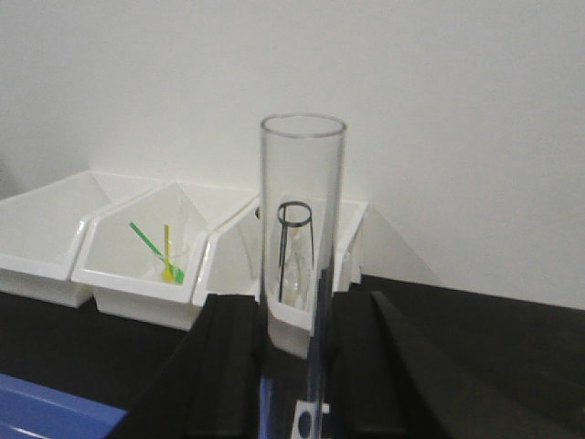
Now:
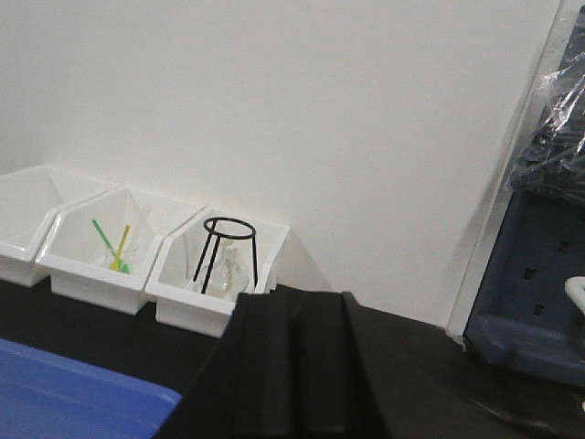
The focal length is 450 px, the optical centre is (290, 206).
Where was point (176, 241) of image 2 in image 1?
[225, 238]
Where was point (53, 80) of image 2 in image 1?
[81, 75]
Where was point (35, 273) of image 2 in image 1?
[78, 293]
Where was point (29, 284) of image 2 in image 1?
[75, 305]
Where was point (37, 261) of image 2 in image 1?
[73, 278]
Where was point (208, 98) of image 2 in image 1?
[247, 60]
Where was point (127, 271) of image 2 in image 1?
[181, 278]
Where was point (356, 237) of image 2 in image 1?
[458, 205]
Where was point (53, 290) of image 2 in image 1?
[100, 309]
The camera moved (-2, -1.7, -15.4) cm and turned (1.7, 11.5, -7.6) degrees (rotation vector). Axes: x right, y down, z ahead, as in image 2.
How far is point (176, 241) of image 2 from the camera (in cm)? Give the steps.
In image 1: (225, 238)
Lens distortion: small
Without the rotation = (225, 238) rotated by (-1.7, -11.5, 7.6) degrees = (124, 238)
Disparity in x = 124 - 176 = -52 px
Pixels from centre = 124 - 290 = -166 px
Depth = (focal length * move right - pixels from centre * move ahead) / disparity = (450 * (-2) - (-166) * (-15.4)) / (-52) = (-900 - 2556.4) / (-52) = -3456.4 / (-52) = 66.5 cm
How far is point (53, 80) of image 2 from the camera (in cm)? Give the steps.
In image 1: (81, 75)
Lens distortion: small
Without the rotation = (81, 75) rotated by (-1.7, -11.5, 7.6) degrees = (-17, 39)
Disparity in x = -17 - 53 = -70 px
Pixels from centre = -17 - 290 = -307 px
Depth = (focal length * move right - pixels from centre * move ahead) / disparity = (450 * (-2) - (-307) * (-15.4)) / (-70) = (-900 - 4727.8) / (-70) = -5627.8 / (-70) = 80.4 cm
